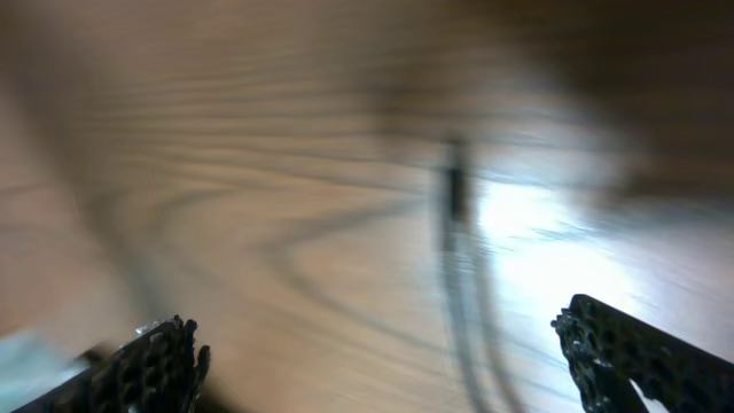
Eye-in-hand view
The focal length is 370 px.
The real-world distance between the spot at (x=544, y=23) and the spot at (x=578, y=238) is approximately 63 mm.
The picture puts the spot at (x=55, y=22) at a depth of 209 mm.
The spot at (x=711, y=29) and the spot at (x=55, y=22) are 289 mm apart.
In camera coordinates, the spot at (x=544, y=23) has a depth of 98 mm.
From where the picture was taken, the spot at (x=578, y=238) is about 114 mm away.
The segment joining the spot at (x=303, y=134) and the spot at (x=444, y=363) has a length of 114 mm.
